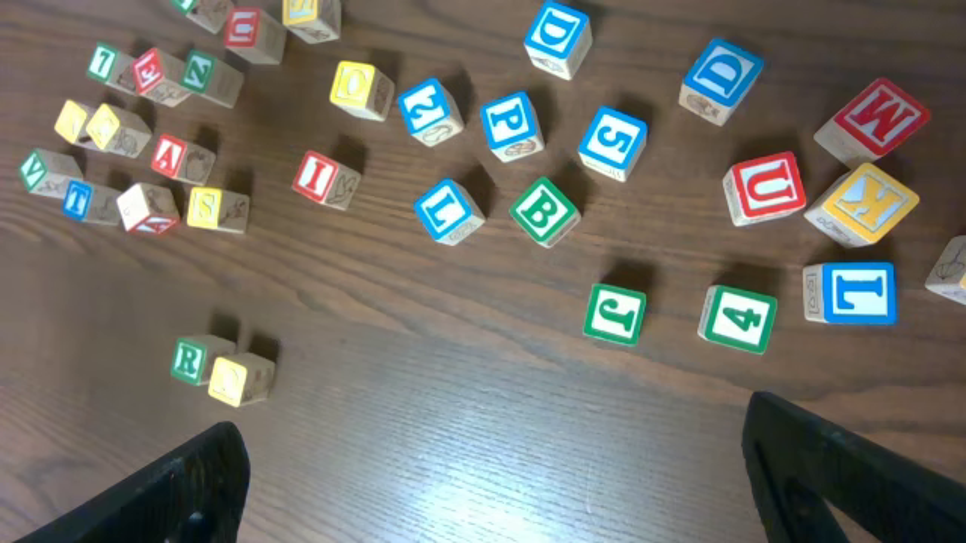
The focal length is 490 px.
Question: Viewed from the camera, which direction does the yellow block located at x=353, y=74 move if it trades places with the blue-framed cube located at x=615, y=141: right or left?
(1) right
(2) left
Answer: 1

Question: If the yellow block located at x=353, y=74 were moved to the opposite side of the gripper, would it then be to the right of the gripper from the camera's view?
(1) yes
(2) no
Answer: 1

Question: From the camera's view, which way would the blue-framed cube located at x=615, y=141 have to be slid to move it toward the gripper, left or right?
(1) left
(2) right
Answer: 1

